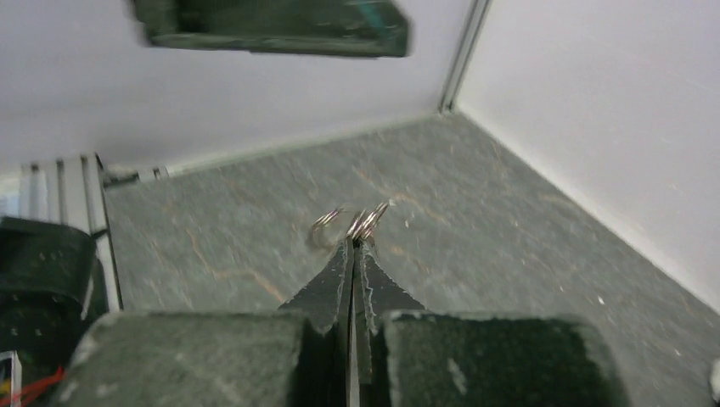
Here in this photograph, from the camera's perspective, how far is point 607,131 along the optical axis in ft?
2.001

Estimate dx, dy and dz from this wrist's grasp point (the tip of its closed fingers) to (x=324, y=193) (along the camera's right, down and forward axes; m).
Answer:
(-0.051, -0.034, 0.428)

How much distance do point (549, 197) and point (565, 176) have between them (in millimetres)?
69

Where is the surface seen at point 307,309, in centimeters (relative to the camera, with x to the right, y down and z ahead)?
(-1.1, 2.3, 8.0)

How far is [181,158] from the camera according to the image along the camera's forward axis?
608 millimetres

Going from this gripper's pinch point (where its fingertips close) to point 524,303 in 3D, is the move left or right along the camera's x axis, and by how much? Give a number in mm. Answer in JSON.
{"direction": "right", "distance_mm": 221}

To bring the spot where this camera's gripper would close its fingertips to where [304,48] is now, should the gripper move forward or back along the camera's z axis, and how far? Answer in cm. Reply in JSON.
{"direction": "back", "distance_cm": 2.7}

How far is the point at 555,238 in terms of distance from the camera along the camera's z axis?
1.902 feet

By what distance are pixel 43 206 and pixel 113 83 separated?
0.617 ft

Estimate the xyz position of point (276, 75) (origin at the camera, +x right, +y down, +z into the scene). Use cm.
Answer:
(-14.0, -22.1, 62.7)

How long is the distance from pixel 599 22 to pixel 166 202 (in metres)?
0.716

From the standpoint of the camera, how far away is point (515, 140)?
2.483ft

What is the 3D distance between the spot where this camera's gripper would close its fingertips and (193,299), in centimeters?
34.2

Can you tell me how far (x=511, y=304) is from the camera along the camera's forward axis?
478 millimetres

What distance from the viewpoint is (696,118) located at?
0.511m

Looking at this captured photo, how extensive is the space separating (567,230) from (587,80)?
0.844ft

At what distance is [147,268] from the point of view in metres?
0.439

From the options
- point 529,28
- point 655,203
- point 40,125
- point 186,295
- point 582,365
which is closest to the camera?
point 582,365

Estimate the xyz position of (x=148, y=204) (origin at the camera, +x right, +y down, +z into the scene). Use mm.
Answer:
(-293, 0, 509)

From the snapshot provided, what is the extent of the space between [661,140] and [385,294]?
0.657m

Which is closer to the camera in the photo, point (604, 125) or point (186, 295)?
point (186, 295)

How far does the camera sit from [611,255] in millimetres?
572

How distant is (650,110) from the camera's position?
1.810 ft

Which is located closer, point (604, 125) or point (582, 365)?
point (582, 365)

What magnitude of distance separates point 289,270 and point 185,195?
20.2cm

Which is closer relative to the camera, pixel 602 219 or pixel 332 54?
pixel 332 54

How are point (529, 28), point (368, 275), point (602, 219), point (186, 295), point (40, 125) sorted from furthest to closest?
point (529, 28) → point (602, 219) → point (40, 125) → point (186, 295) → point (368, 275)
